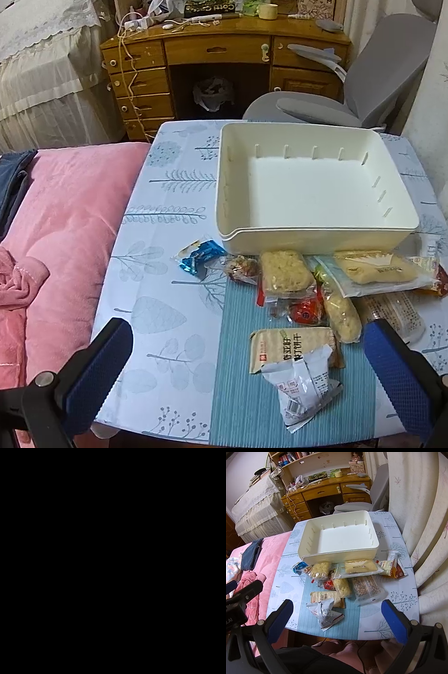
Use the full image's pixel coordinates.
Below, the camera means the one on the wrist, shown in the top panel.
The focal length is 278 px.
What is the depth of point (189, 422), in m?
0.313
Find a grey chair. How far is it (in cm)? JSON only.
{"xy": [382, 73], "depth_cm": 66.2}
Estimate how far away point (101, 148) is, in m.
0.802
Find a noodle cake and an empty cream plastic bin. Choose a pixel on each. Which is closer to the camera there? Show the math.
Noodle cake: pixel (286, 276), depth ≈ 34.8 cm
Empty cream plastic bin: pixel (409, 220), depth ≈ 39.8 cm
Comparison: 34.8 < 39.8
Answer: noodle cake
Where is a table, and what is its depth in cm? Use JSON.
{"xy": [157, 298], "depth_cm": 40.8}
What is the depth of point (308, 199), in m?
0.507
